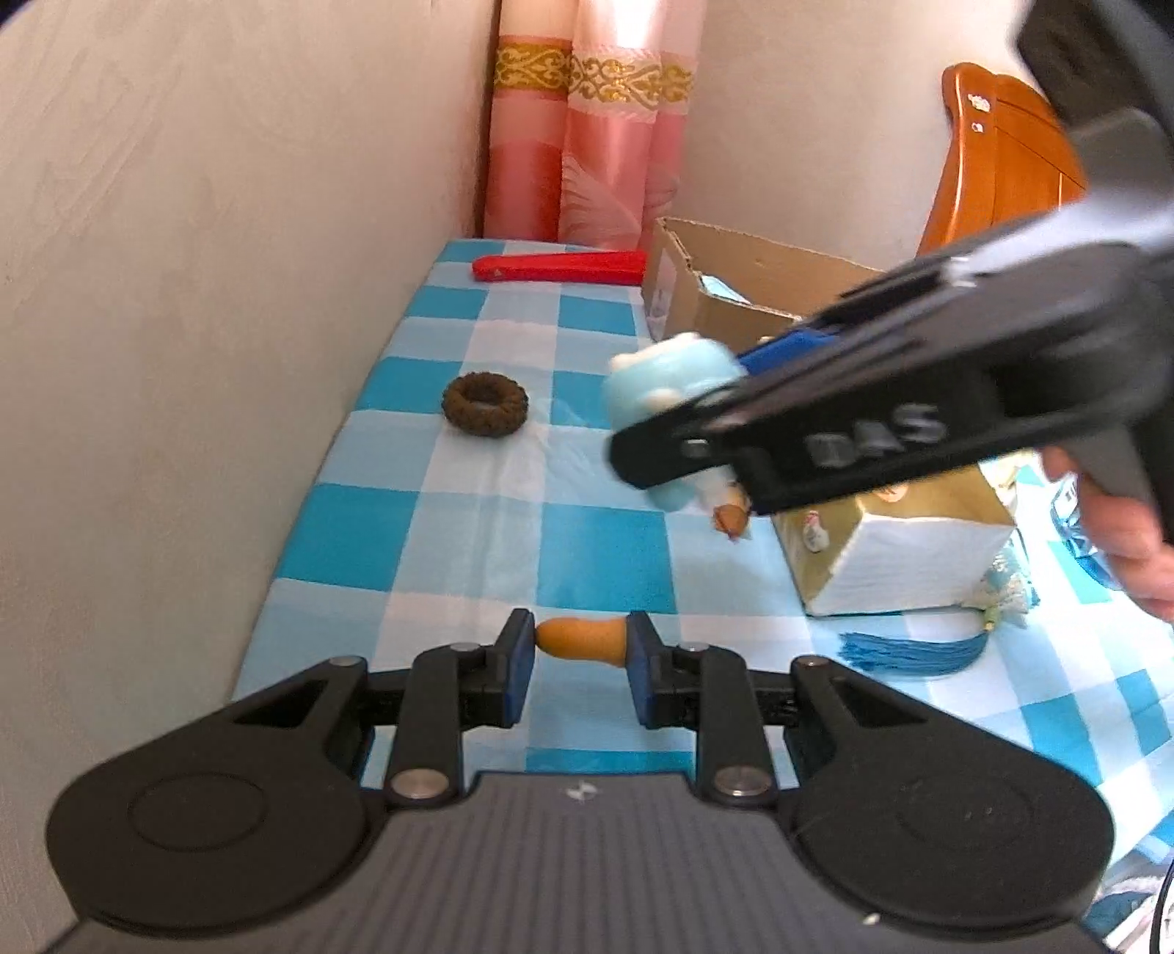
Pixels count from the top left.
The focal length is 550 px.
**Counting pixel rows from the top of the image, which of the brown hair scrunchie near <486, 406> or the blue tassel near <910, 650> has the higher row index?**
the blue tassel

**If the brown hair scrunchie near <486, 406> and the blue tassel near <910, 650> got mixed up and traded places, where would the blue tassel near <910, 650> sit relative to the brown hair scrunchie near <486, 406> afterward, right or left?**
left

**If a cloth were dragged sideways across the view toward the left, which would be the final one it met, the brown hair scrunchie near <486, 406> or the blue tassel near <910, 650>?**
the brown hair scrunchie

